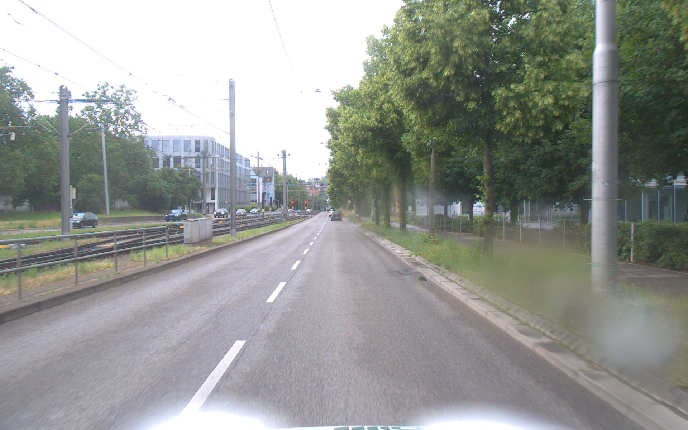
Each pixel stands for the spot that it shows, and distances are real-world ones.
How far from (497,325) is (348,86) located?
2690 cm

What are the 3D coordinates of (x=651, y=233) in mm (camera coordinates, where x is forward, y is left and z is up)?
(16047, -8383, -591)

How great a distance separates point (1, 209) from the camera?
219 feet

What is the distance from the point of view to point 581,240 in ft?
69.0

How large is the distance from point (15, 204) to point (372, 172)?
4923 cm

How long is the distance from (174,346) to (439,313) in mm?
4100

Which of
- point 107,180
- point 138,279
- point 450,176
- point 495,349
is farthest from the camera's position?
point 107,180

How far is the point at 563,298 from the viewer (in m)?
8.79

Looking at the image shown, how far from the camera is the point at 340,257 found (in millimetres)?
19376

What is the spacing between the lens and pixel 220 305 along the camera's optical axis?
951 cm

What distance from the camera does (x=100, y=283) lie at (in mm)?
11148

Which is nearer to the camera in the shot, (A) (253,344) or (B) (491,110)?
(A) (253,344)

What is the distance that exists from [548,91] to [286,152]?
2061 inches

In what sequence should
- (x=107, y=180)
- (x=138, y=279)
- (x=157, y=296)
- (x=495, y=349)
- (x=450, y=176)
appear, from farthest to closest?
(x=107, y=180)
(x=450, y=176)
(x=138, y=279)
(x=157, y=296)
(x=495, y=349)

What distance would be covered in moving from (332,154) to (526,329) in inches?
1793

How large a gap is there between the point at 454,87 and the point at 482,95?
6.15ft

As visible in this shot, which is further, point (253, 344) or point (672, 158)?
point (672, 158)

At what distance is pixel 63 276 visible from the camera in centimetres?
1267

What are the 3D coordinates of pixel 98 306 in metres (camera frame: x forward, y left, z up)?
(9.37, 4.08, -1.47)

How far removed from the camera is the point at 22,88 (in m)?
62.8

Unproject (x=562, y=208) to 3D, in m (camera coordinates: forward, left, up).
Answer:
(23.47, -8.65, 0.12)

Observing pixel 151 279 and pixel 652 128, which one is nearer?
pixel 151 279

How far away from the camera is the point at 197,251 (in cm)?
2001
